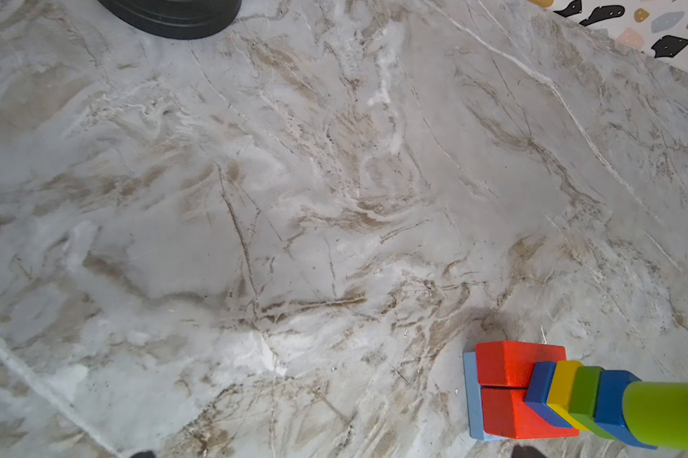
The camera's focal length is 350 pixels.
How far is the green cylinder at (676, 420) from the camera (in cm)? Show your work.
True size ~ 3.0 cm
Edges: (673, 448), (682, 383)
Size in the image = sqrt((682 - 673)**2 + (448 - 383)**2) = 66 px
Distance from the camera = focal length * true size / size in the image = 350 * 3.0 / 66 = 15.9 cm
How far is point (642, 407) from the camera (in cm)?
18.0
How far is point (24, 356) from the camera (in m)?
0.19
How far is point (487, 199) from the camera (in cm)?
34.0
